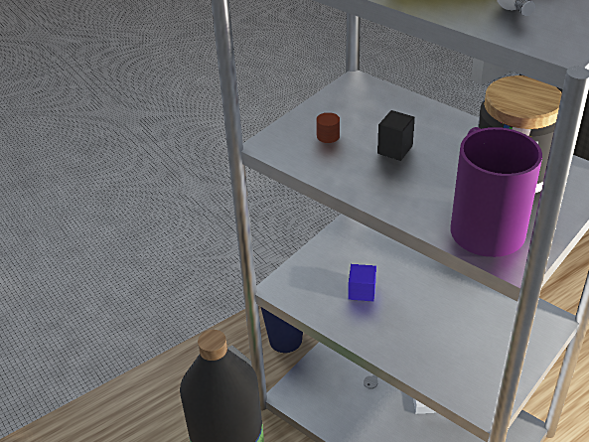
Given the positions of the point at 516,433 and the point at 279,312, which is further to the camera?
the point at 516,433

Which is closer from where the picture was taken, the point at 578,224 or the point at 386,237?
the point at 578,224

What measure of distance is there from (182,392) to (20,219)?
70.32 inches

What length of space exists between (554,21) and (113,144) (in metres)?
2.357

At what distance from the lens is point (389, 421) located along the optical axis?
1.128m

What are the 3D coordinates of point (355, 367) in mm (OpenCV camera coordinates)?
(91, 218, 1203)

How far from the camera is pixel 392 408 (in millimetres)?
1144

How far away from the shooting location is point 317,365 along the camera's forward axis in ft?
3.965

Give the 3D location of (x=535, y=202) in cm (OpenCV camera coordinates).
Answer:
(24.0, -1.9, 79.0)

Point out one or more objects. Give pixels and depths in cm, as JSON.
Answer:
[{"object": "cylinder", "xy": [328, 127], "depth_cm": 86.2}, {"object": "mug", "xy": [492, 196], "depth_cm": 68.8}, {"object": "block", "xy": [362, 282], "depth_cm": 98.0}]

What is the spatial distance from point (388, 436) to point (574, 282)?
454mm

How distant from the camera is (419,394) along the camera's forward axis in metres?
0.896

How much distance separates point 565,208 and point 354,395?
0.499m

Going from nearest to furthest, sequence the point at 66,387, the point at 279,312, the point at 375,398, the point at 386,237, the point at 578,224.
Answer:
the point at 578,224 → the point at 279,312 → the point at 386,237 → the point at 375,398 → the point at 66,387

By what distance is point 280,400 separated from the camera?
3.816 feet

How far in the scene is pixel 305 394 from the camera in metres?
1.169

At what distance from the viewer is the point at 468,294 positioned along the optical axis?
1.002 metres

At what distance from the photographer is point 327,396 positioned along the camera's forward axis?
1165 millimetres
